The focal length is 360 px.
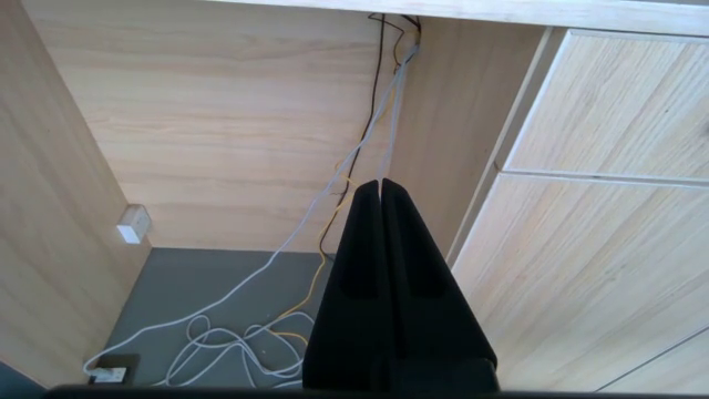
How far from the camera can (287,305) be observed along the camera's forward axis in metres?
1.06

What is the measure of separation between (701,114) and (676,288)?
24.0 centimetres

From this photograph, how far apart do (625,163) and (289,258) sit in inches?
36.89

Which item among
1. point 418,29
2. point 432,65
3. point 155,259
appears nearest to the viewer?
point 432,65

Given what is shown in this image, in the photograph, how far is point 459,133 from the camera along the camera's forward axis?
428 mm

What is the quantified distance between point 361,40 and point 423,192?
1.102 ft

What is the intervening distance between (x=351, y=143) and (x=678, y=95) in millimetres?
633

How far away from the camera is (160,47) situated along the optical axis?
0.73 m

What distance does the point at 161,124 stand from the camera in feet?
2.82

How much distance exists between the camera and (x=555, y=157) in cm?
35.1

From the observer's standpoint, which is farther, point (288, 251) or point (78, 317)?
point (288, 251)

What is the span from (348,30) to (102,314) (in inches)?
36.36

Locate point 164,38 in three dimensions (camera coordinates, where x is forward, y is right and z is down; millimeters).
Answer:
(718, -354, -340)

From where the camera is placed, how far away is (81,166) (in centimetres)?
85.3

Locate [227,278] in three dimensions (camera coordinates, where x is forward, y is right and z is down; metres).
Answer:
(1.110, -0.355, 0.202)

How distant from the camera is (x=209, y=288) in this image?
1.09m

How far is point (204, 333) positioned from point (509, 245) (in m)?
0.89

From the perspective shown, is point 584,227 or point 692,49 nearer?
point 692,49

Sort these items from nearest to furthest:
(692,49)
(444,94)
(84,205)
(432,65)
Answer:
1. (692,49)
2. (444,94)
3. (432,65)
4. (84,205)

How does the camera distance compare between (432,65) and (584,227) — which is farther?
(432,65)

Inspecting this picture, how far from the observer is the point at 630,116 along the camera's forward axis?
0.31 metres

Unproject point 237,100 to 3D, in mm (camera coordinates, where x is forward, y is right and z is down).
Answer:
(807, -238, -244)

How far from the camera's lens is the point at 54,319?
2.685 ft
